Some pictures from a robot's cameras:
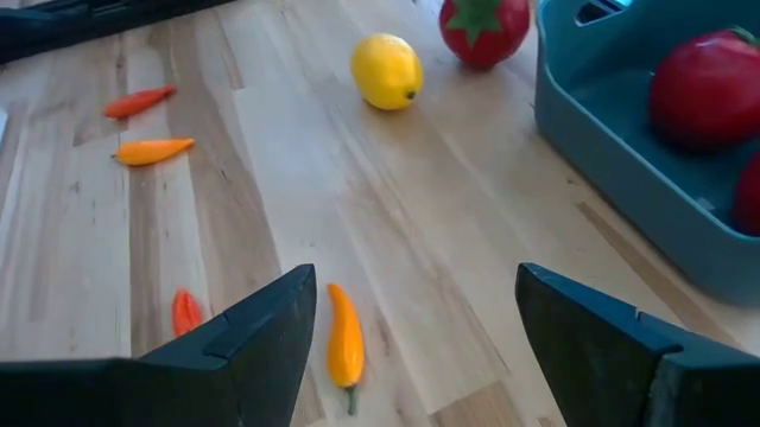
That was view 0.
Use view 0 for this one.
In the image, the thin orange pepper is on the left.
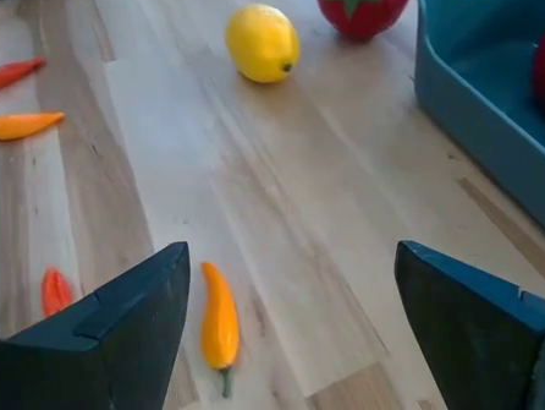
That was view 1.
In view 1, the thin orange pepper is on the left.
